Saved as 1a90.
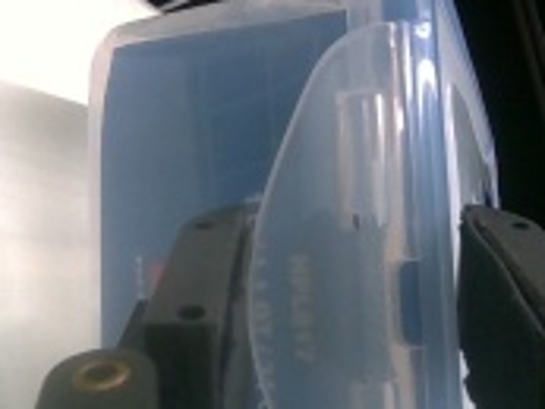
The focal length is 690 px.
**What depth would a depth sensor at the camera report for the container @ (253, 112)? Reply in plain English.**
The container @ (253, 112) appears at a camera distance of 12.1 cm.

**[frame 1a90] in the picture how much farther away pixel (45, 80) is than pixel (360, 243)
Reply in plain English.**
Pixel (45, 80) is farther from the camera than pixel (360, 243) by 8.3 cm.

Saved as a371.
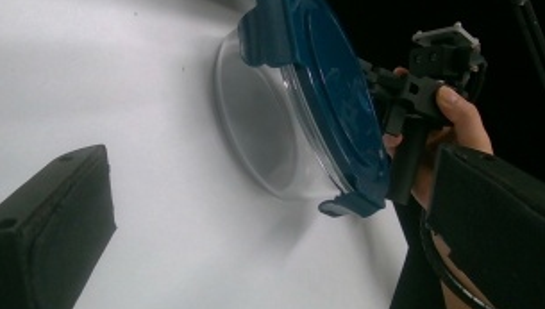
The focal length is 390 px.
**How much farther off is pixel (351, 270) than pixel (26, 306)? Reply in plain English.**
Along the viewing axis, pixel (351, 270) lies beyond pixel (26, 306) by 30.0 cm.

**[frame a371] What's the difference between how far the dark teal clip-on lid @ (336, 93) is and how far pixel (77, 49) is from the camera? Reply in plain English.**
The offset in depth of the dark teal clip-on lid @ (336, 93) relative to pixel (77, 49) is 7.1 cm.

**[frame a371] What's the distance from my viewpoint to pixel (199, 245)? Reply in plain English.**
The estimated depth of pixel (199, 245) from the camera is 18.3 cm.

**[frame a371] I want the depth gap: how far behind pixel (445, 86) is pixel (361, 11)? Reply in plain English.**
From the viewpoint, pixel (361, 11) is farther than pixel (445, 86) by approximately 86.2 cm.

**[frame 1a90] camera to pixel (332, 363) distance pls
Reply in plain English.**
The range from the camera to pixel (332, 363) is 9.4 cm.

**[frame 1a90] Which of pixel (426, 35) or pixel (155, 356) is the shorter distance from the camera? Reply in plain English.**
Weighing pixel (426, 35) against pixel (155, 356) for camera distance, the nearer is pixel (155, 356).

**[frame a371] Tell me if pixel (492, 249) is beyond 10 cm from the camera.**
no

